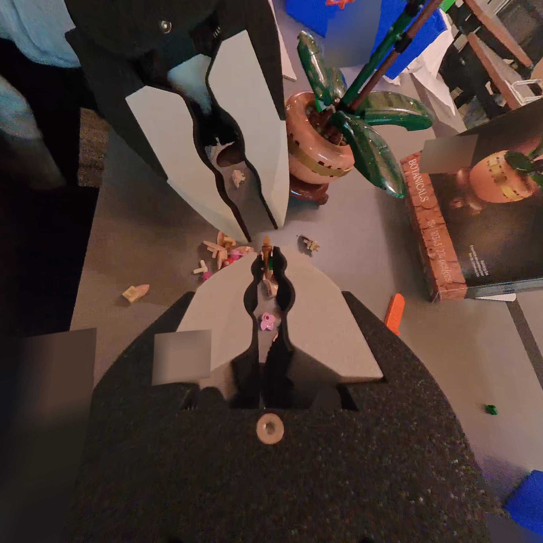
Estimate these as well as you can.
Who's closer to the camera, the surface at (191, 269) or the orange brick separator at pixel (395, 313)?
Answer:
surface at (191, 269)
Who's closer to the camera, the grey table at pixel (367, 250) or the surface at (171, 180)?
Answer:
surface at (171, 180)
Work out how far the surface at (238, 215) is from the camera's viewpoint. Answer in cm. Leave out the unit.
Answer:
13.3
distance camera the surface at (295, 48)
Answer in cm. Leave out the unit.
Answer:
36.5
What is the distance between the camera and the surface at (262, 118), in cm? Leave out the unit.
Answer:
11.5
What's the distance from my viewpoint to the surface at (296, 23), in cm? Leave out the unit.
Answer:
39.8
